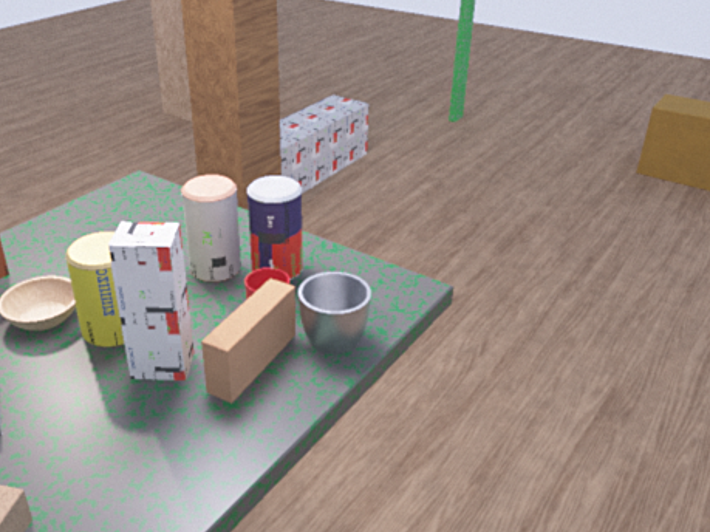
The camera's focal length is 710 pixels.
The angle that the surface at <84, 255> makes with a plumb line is 88°.
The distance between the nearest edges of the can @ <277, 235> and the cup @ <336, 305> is 84mm.
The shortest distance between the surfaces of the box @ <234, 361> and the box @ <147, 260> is 30mm.
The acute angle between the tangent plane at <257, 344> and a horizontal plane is 90°.
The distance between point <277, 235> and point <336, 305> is 113mm.
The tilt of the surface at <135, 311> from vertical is 0°.
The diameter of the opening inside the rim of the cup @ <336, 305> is 71mm.
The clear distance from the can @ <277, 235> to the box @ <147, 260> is 153mm.
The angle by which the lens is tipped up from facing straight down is 57°.
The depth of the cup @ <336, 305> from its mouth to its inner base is 59mm.
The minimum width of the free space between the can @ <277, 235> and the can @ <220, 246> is 14mm.
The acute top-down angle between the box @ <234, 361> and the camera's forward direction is 26°.
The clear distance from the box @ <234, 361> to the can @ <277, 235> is 85mm.
